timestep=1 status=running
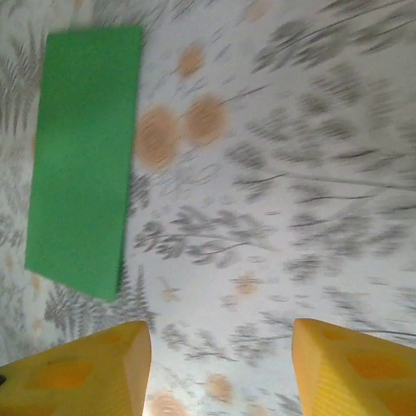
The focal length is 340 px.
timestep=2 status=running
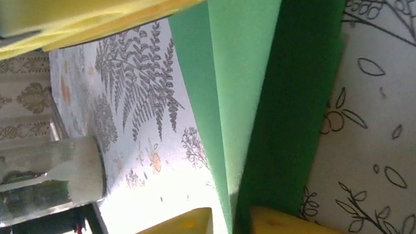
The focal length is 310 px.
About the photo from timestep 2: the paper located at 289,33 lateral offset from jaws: Right: 1.3 cm.
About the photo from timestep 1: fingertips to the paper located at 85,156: 20.6 cm.
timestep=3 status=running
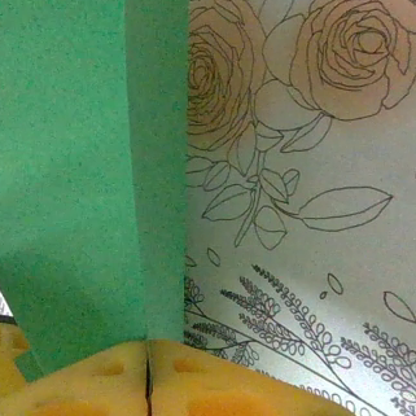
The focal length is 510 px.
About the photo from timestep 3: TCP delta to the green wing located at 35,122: Left: 2.4 cm / up: 3.5 cm / forward: 3.6 cm.
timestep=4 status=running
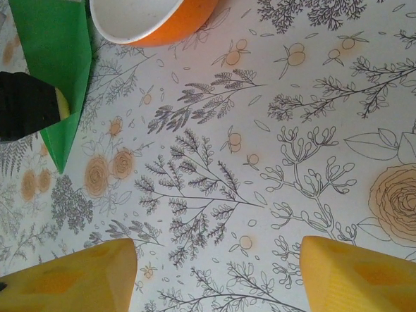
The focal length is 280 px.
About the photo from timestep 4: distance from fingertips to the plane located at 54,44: 31.5 cm.
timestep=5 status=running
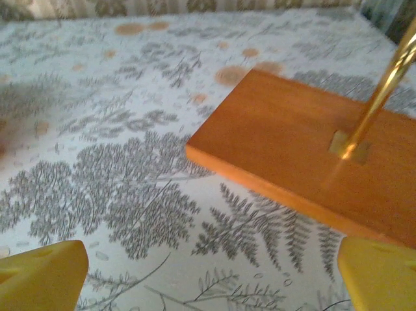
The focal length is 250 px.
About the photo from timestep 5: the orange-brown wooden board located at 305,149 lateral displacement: Right: 7.0 cm.
